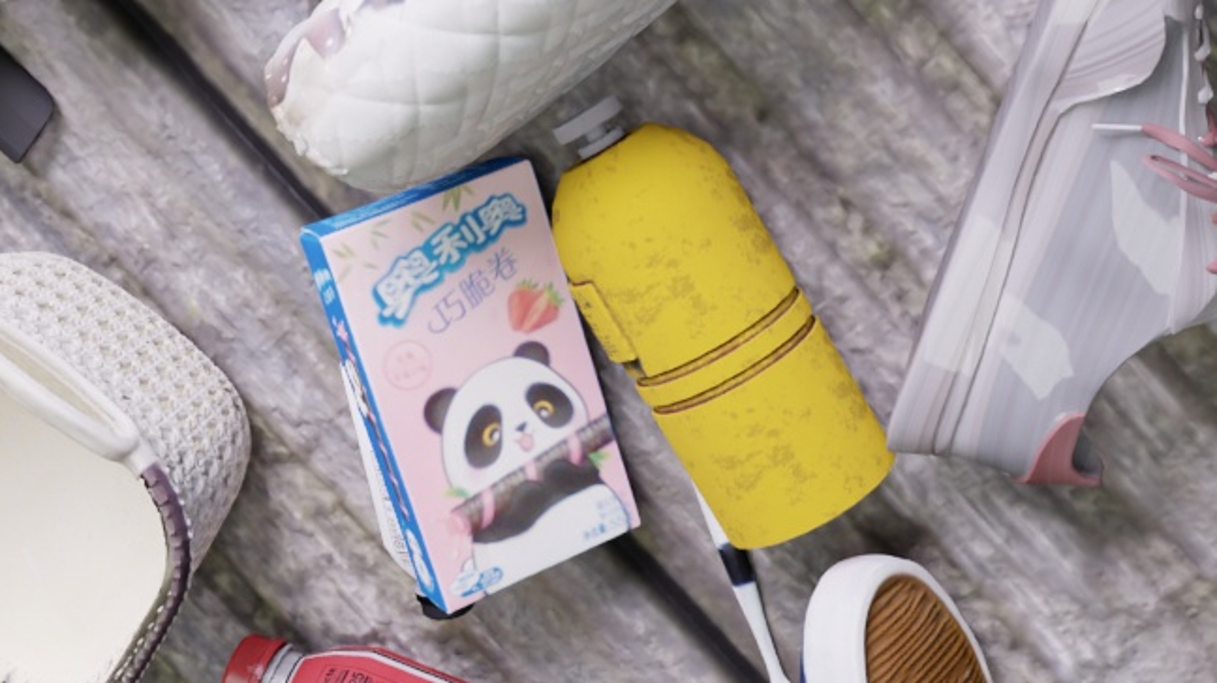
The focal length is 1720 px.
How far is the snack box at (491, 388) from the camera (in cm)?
65.2
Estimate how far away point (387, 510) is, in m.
0.673
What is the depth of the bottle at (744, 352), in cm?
62.0
